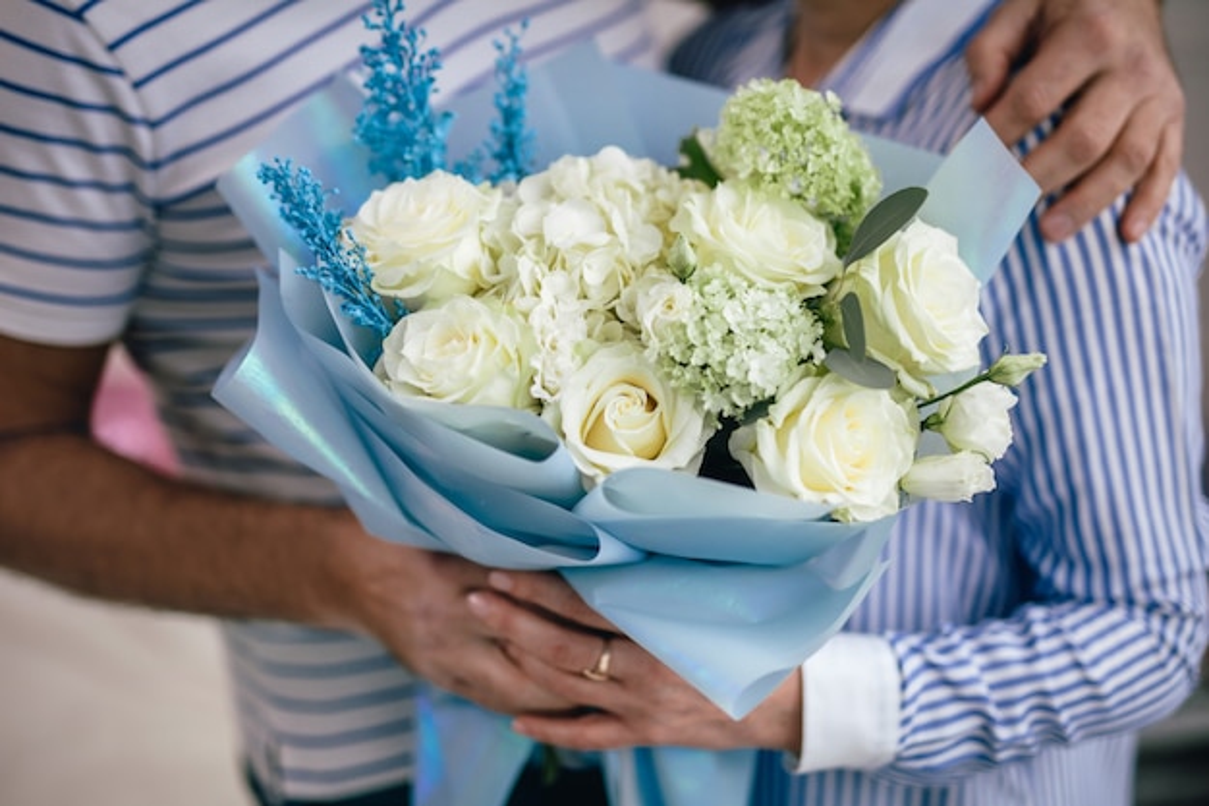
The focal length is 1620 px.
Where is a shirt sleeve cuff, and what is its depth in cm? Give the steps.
Position in the image: (848, 706)
Endpoints: (835, 768), (866, 636)
Apparent size = sqrt((866 - 835)^2 + (768 - 636)^2) = 136 px
True size: about 7.4 cm
Distance from the camera = focal length * true size / apparent size = 1620 * 7.4 / 136 = 88.1 cm
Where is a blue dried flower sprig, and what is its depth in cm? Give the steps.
Position in the image: (329, 246)
Endpoints: (275, 161), (385, 335)
Apparent size = sqrt((385 - 275)^2 + (335 - 161)^2) = 206 px
True size: about 9.6 cm
Distance from the camera = focal length * true size / apparent size = 1620 * 9.6 / 206 = 75.5 cm
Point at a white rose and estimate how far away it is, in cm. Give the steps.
Position in the image: (831, 447)
Endpoints: (731, 439), (914, 453)
Apparent size = sqrt((914 - 731)^2 + (453 - 439)^2) = 184 px
True size: about 8.1 cm
Distance from the camera = focal length * true size / apparent size = 1620 * 8.1 / 184 = 71.3 cm
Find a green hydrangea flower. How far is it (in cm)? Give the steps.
Position in the image: (796, 151)
Endpoints: (727, 101), (871, 205)
Apparent size = sqrt((871 - 727)^2 + (205 - 101)^2) = 178 px
True size: about 8.4 cm
Distance from the camera = focal length * true size / apparent size = 1620 * 8.4 / 178 = 76.4 cm
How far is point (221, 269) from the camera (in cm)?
101.0
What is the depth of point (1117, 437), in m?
0.87
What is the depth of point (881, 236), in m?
0.73
